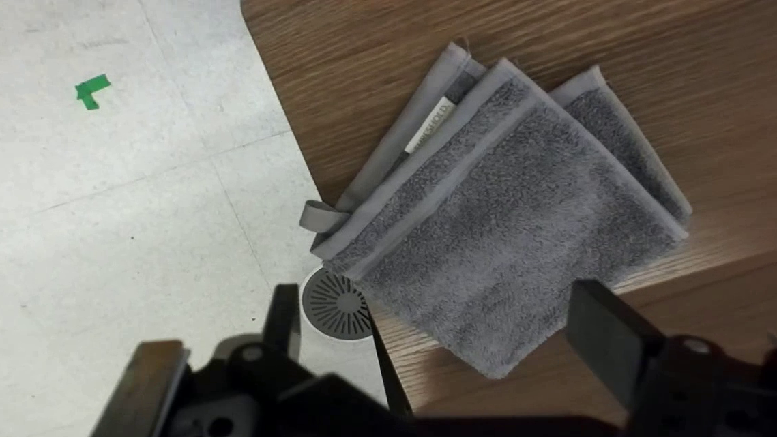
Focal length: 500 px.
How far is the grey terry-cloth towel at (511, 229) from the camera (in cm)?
35.6
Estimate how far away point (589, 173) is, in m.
0.308
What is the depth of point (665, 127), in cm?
32.2
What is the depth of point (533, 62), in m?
0.306
